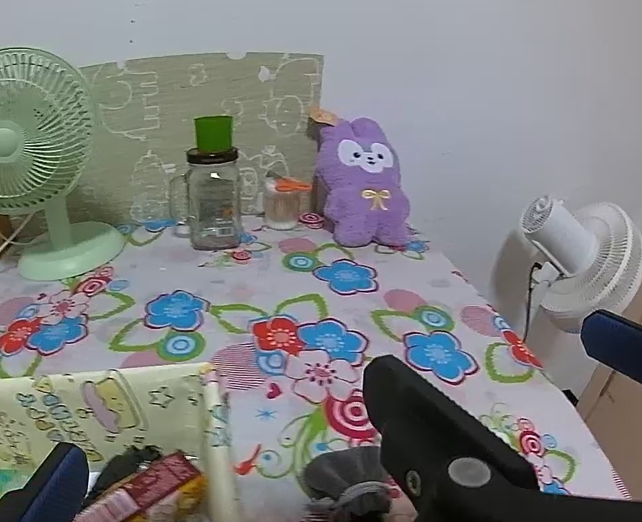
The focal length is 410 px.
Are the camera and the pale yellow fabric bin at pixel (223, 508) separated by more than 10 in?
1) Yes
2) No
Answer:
2
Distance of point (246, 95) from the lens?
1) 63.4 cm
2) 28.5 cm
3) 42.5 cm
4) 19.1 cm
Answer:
1
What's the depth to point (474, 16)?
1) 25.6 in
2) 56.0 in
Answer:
1
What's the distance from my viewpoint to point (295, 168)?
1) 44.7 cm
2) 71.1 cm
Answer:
2
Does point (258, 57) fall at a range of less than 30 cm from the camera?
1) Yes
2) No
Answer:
2
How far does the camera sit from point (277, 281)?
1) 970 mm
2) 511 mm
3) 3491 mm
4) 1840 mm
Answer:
2
